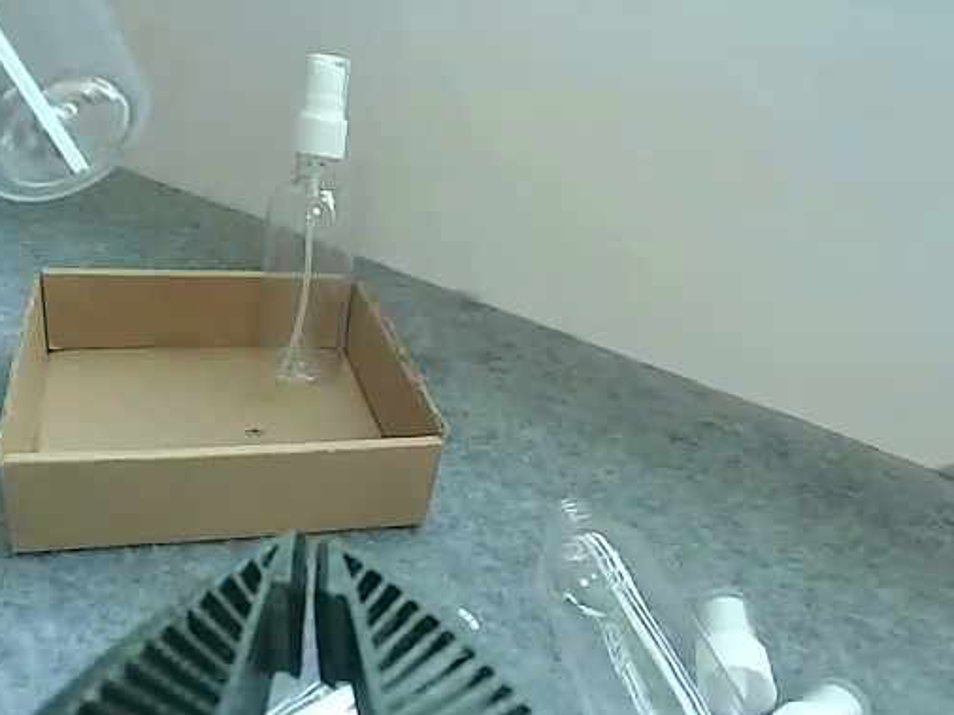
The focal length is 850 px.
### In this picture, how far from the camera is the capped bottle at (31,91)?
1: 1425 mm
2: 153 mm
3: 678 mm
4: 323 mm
2

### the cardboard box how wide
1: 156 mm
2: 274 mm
1

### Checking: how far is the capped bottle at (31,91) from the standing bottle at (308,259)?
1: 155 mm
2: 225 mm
2

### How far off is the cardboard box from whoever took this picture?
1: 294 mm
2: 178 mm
1

